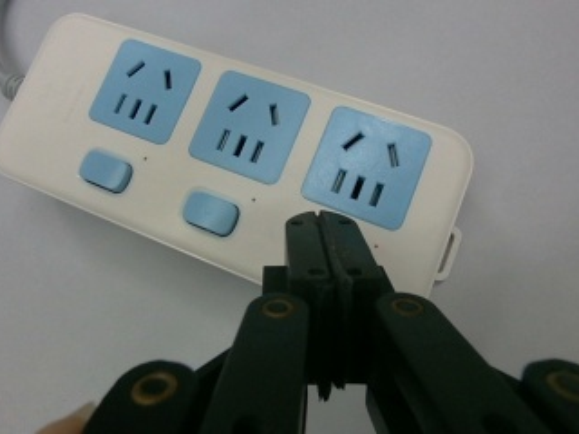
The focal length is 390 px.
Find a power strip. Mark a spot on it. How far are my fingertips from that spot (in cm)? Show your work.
Where the fingertips would meet: at (321, 239), depth ≈ 11.2 cm
Power strip: at (189, 143), depth ≈ 13.6 cm
Forward = object depth - fingertip depth = 13.6 - 11.2 = 2.4 cm
Right of the fingertips ≈ -4.4 cm
Down from the fingertips ≈ -3.2 cm
Distance = sqrt(forward^2 + right^2 + down^2) = sqrt(2.4^2 + (-4.4)^2 + (-3.2)^2) = 5.9 cm
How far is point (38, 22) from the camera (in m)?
0.189
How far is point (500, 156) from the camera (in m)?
0.153
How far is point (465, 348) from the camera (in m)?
0.060
